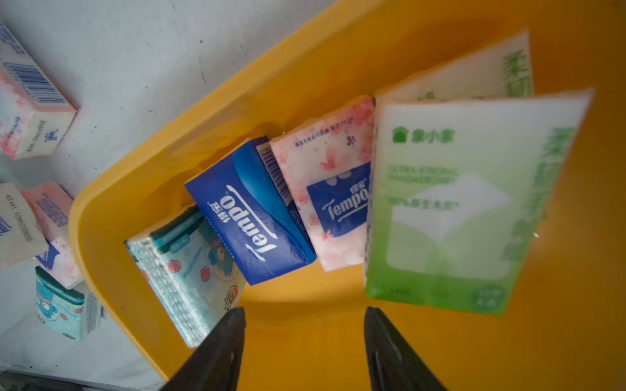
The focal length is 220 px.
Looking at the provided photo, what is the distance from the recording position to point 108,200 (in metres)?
0.126

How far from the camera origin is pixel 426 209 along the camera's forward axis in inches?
3.75

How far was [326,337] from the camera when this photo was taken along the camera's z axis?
19.6 cm

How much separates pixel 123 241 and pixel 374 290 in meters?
0.161

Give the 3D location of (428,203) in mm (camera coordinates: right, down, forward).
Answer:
(53, 3, 94)

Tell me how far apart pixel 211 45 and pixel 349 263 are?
0.172 m

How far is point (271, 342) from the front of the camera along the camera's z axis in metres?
0.206

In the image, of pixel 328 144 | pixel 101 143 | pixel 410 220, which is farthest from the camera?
pixel 101 143

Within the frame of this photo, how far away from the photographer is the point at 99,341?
0.253 metres

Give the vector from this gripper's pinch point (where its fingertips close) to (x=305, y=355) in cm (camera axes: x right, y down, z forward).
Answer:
(0.1, 8.0, 9.8)

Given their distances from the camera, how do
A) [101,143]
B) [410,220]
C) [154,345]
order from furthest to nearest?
[101,143] > [154,345] > [410,220]

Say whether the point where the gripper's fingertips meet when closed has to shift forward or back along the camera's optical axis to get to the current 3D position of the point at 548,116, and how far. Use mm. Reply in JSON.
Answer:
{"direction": "back", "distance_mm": 23}

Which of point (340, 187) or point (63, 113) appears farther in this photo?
point (63, 113)

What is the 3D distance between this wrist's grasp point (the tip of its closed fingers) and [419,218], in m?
0.065

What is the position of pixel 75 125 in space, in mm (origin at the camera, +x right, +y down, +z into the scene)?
(-197, -56, 188)

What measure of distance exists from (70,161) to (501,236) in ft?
1.037

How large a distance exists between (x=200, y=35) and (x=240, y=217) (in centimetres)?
12.5

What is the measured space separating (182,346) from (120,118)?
177 millimetres

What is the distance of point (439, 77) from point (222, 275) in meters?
0.173

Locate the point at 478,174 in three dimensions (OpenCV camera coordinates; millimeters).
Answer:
(67, -8, 84)

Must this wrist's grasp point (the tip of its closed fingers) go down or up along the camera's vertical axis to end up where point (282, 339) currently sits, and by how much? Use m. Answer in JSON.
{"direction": "down", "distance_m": 0.076}

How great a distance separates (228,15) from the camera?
150 mm

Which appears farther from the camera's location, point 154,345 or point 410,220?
point 154,345

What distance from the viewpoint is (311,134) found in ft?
0.400

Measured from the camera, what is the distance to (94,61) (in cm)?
17.2

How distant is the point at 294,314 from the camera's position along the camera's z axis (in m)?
0.211
